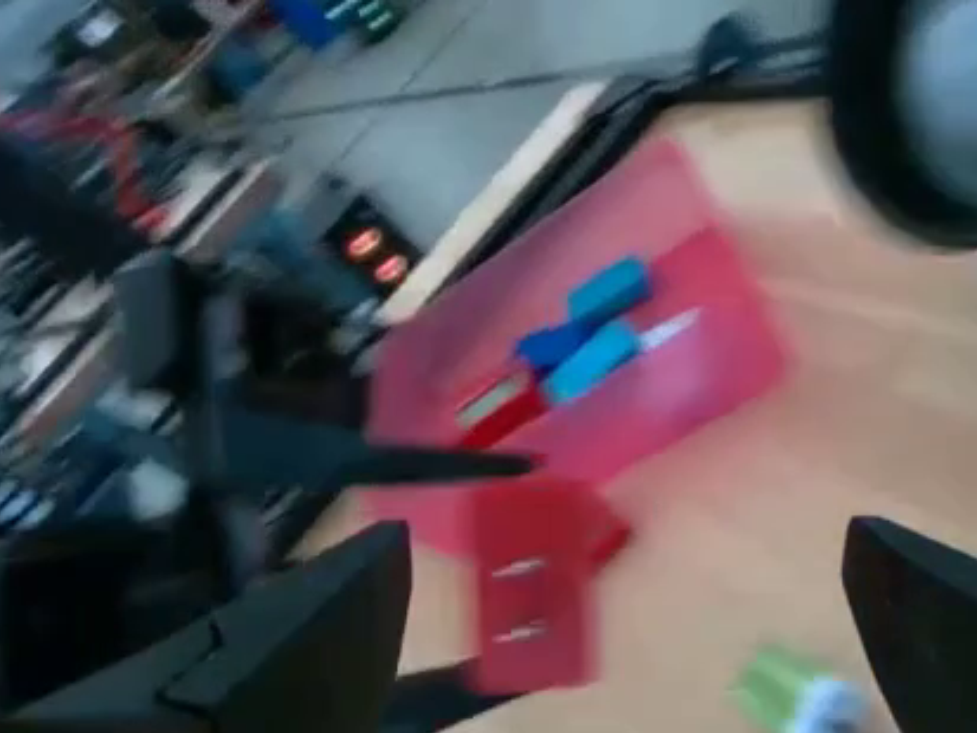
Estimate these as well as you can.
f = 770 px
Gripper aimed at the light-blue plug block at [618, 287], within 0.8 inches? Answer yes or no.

no

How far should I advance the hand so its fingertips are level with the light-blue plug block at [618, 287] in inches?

approx. 17 inches

